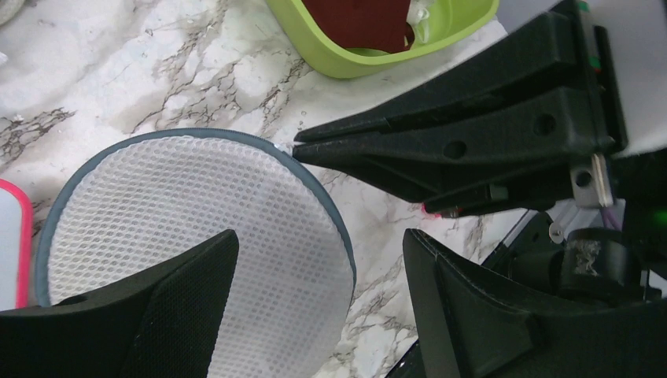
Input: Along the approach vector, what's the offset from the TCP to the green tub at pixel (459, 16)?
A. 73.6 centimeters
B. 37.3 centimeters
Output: B
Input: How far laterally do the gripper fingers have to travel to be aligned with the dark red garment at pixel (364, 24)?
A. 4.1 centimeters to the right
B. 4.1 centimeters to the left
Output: A
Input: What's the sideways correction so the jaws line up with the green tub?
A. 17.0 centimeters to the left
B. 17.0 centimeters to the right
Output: B
